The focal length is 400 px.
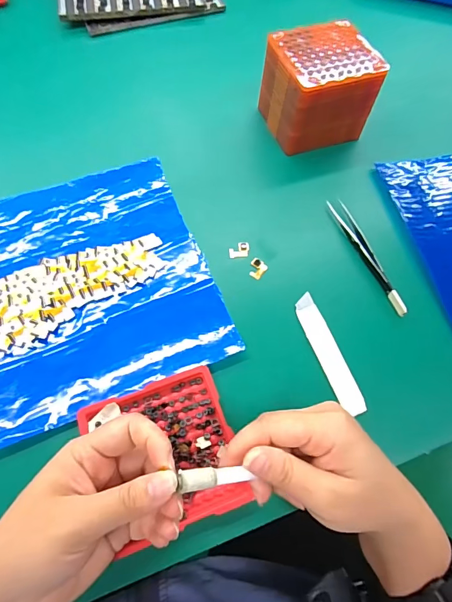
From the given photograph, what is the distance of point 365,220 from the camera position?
0.377 metres

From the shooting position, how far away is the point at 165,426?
28.9cm

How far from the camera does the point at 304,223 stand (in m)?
0.380

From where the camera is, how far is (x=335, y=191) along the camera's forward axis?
0.396 m

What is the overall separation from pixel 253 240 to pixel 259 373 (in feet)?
0.411

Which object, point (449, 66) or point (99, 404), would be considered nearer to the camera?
point (99, 404)

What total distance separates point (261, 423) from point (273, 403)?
0.072 metres

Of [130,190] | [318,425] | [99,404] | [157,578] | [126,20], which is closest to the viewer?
[318,425]

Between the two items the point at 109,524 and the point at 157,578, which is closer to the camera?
the point at 109,524

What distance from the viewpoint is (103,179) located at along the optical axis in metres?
0.398

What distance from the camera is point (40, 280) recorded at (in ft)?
1.127

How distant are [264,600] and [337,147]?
42.6 centimetres

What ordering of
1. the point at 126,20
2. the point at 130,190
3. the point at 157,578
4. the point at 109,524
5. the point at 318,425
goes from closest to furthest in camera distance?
the point at 109,524 < the point at 318,425 < the point at 157,578 < the point at 130,190 < the point at 126,20

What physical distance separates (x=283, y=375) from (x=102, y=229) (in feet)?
0.688

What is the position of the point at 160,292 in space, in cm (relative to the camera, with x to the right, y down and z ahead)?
(-5.6, -0.8, 34.5)

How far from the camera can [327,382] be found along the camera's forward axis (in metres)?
0.311

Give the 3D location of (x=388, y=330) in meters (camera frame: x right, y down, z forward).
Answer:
(0.136, 0.024, 0.335)

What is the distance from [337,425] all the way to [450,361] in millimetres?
159

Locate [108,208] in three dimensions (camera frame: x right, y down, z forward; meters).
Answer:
(-0.111, -0.088, 0.381)

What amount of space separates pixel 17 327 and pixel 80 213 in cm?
12.1

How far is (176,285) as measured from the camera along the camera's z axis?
348mm

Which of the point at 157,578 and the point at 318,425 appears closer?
the point at 318,425

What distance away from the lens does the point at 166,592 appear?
315 millimetres
